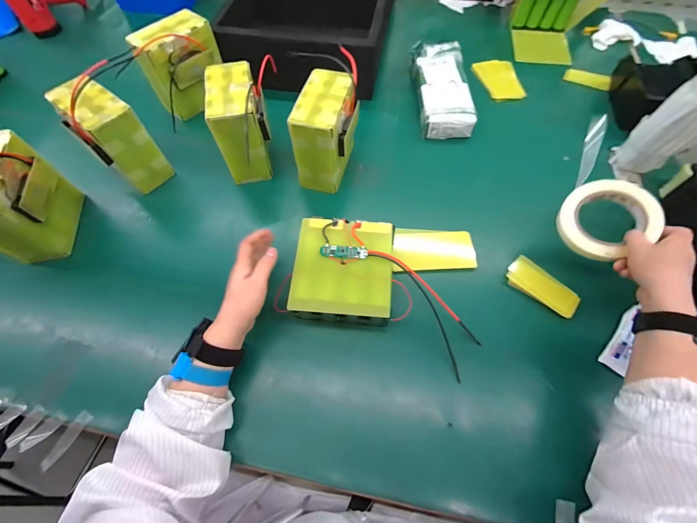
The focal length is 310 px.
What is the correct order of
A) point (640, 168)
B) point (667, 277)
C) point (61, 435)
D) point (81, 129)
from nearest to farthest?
point (667, 277)
point (61, 435)
point (81, 129)
point (640, 168)

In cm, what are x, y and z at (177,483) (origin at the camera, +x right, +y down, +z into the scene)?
(-18.0, 23.3, 32.1)

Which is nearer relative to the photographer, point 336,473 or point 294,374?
point 336,473

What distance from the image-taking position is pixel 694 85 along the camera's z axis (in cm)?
46.3

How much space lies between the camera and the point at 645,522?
0.255 meters

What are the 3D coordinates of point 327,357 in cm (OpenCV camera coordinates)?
(-3.0, 13.7, 43.5)

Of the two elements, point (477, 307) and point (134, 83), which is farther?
point (134, 83)

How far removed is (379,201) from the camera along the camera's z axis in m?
0.614

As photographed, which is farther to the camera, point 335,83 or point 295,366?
point 335,83

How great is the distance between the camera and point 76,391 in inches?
16.36

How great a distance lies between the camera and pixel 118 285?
0.537m

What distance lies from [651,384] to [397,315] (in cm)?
27.5

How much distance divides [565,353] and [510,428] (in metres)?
0.138

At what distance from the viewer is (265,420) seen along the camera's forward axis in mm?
400

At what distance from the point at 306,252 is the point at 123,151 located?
1.216 ft

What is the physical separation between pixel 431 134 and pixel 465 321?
0.394 meters

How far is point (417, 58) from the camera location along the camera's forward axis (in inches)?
27.71

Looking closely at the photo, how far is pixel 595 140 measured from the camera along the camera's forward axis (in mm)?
458

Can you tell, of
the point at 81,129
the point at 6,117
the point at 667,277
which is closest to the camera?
the point at 667,277

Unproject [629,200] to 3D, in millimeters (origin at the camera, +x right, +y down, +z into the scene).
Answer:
(398, -87, 434)

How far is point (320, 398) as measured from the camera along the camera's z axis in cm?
41.3

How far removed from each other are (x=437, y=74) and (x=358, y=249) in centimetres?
49.1

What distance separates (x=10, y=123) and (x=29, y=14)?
1.007ft
